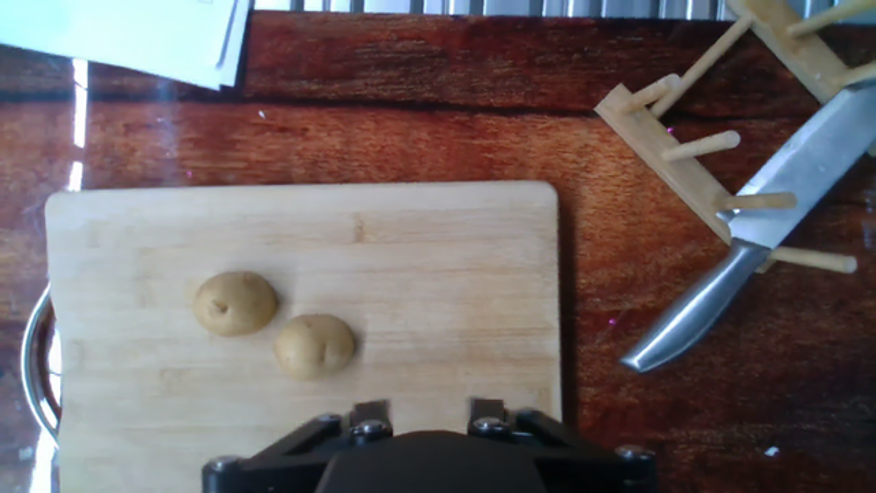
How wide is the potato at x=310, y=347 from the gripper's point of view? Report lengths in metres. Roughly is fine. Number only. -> 0.05
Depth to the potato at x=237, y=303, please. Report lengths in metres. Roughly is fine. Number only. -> 0.38
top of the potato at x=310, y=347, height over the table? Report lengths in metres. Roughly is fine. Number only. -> 0.04
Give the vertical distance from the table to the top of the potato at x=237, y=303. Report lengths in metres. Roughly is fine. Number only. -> 0.05
